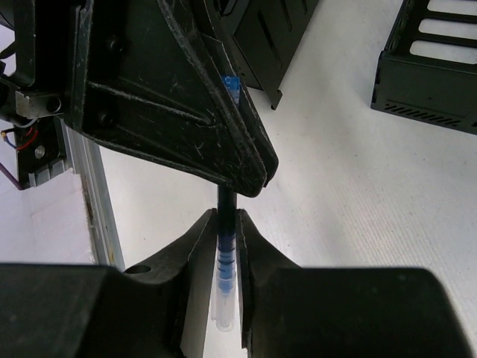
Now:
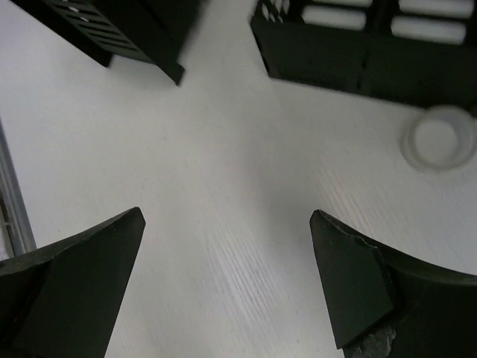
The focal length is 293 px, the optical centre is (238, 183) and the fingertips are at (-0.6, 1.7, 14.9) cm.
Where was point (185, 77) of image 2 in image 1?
[282, 102]
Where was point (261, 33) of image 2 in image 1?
[386, 67]
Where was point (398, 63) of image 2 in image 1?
out of view
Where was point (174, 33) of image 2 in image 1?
[282, 61]
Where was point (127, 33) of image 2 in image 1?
[248, 60]
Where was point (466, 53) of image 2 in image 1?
out of view
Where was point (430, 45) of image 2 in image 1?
out of view
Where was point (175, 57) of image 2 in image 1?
[279, 83]
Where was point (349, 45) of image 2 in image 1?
out of view
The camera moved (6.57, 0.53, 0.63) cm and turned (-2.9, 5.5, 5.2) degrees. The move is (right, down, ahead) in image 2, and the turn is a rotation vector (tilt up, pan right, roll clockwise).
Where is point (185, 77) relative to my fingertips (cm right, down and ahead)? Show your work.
Same point in image 1: (282, 102)
Lens distortion: small
Corrected for the turn = (282, 102) rotated by (2.9, -5.5, -5.2) degrees = (246, 84)
Shift in x = 246 - 185 = 61 px
Pixels from centre = 246 - 238 = 8 px
Depth = (focal length * move right - pixels from centre * move ahead) / shift = (293 * 6.57 - 8 * 0.63) / 61 = (1925.01 - 5.04) / 61 = 1919.97 / 61 = 31.5 cm
Right of the camera = (x - centre x) * depth / focal length = (185 - 238) * 31.5 / 293 = -5.7 cm
Down from the camera = (y - centre y) * depth / focal length = (77 - 183) * 31.5 / 293 = -11.4 cm
From the fingertips = (right, down, depth) - fingertips = (-5.7, -11.4, 31.5) - (-0.6, 1.7, 14.9) = (-5.1, -13.1, 16.6) cm
Between the fingers? no
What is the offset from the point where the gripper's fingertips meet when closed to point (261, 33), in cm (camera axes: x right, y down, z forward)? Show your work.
Same point in image 1: (386, 67)
Lens distortion: small
Corrected for the turn = (386, 67) rotated by (2.9, -5.5, -5.2) degrees = (344, 43)
Shift in x = 344 - 261 = 83 px
Pixels from centre = 344 - 238 = 106 px
Depth = (focal length * move right - pixels from centre * move ahead) / shift = (293 * 6.57 - 106 * 0.63) / 83 = (1925.01 - 66.78) / 83 = 1858.23 / 83 = 22.4 cm
Right of the camera = (x - centre x) * depth / focal length = (261 - 238) * 22.4 / 293 = 1.8 cm
Down from the camera = (y - centre y) * depth / focal length = (33 - 183) * 22.4 / 293 = -11.5 cm
From the fingertips = (right, down, depth) - fingertips = (1.8, -11.5, 22.4) - (-0.6, 1.7, 14.9) = (2.4, -13.2, 7.5) cm
Between the fingers? no
